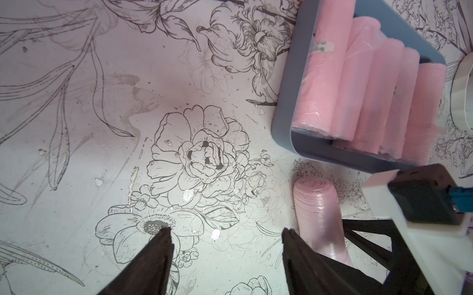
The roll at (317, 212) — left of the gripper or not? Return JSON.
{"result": false}

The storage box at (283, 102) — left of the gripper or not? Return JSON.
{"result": false}

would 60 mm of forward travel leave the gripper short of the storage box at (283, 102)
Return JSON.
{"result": true}

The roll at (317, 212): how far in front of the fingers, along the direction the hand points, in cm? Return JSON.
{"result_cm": 7.9}

